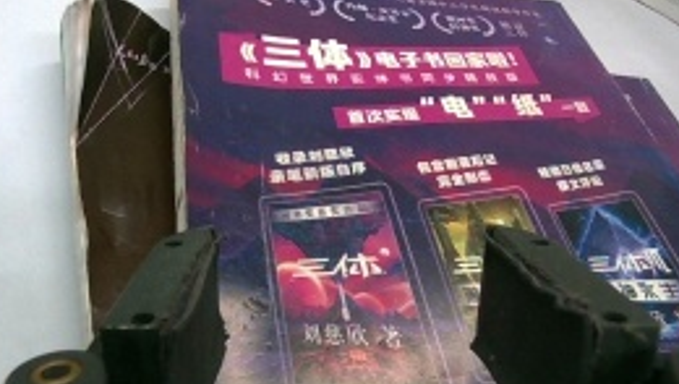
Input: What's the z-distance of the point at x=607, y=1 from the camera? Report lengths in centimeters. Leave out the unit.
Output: 36.1
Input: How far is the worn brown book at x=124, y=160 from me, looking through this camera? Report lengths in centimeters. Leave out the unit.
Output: 17.1
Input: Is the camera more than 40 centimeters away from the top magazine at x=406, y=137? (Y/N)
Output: N
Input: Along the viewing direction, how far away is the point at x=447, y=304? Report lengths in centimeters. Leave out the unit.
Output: 15.6
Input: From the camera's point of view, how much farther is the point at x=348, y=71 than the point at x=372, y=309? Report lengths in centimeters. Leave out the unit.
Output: 5.9
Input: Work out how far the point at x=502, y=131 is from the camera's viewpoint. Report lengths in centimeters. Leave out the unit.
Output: 21.0
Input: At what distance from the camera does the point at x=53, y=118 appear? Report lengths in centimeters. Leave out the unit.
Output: 18.6
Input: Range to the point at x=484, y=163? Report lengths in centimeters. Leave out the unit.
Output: 19.7
